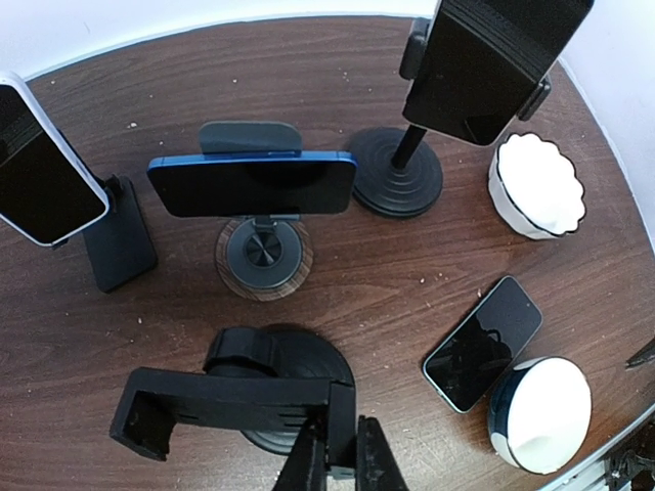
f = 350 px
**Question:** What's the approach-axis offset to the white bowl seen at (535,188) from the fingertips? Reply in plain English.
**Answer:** To be level with the white bowl seen at (535,188), the gripper must still advance 32.9 centimetres.

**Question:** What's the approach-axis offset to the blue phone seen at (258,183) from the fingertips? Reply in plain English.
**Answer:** To be level with the blue phone seen at (258,183), the gripper must still advance 16.9 centimetres.

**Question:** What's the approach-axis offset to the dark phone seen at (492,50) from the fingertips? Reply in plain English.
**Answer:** To be level with the dark phone seen at (492,50), the gripper must still advance 12.1 centimetres.

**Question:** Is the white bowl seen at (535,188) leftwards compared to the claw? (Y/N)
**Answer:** N.

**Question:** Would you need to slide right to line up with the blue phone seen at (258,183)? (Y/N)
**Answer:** N.

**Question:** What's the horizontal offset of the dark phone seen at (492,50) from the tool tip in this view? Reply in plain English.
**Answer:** Lining my fingers up with the dark phone seen at (492,50) takes a sideways move of 8.2 centimetres right.

